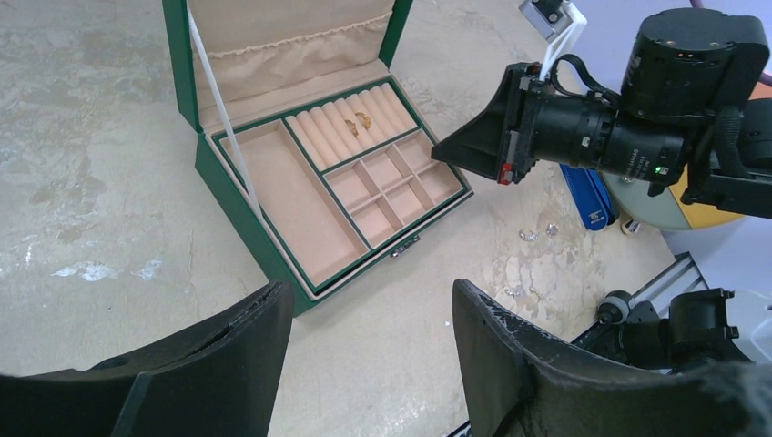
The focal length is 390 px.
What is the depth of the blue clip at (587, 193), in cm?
60.9
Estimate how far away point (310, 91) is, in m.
0.386
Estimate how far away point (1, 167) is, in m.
0.296
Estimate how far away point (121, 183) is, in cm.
33.1
